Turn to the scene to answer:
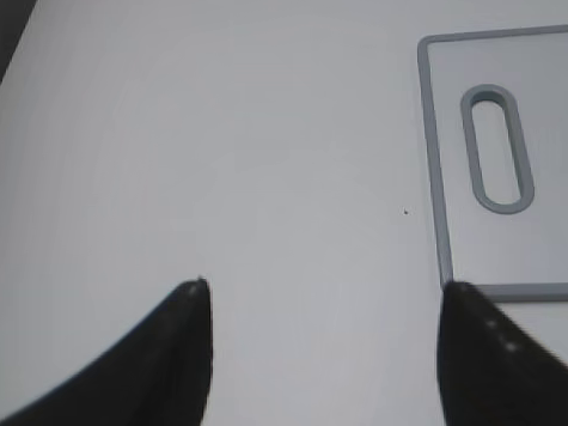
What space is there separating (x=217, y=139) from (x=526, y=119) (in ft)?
0.779

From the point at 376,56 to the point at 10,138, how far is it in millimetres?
320

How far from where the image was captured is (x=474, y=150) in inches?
16.33

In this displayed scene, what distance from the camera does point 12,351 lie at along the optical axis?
0.417 meters

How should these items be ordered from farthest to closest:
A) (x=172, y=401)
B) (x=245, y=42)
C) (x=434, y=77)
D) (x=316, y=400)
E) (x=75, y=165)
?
(x=245, y=42) > (x=75, y=165) > (x=434, y=77) > (x=316, y=400) > (x=172, y=401)

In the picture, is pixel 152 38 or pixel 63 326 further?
pixel 152 38

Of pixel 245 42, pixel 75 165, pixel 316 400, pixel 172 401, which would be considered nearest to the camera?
pixel 172 401

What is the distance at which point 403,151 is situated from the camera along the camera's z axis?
431 millimetres

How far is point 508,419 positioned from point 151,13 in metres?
0.548

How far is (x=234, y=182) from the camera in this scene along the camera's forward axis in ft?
1.468

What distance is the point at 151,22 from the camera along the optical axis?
0.554m

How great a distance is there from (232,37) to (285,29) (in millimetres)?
48

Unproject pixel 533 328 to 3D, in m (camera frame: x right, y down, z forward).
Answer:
(0.152, 0.070, 0.357)

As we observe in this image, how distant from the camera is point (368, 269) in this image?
0.393 m

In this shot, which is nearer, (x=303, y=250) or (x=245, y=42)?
(x=303, y=250)

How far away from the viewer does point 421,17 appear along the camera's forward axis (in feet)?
1.611

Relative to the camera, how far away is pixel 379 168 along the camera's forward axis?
0.428 m

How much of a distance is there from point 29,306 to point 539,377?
1.347 feet

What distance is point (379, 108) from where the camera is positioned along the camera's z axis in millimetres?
454

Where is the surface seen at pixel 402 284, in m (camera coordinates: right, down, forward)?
(0.077, 0.046, 0.384)

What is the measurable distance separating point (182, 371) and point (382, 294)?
0.296 m

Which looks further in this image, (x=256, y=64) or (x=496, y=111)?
(x=256, y=64)

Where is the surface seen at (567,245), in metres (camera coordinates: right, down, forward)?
(0.180, 0.021, 0.369)
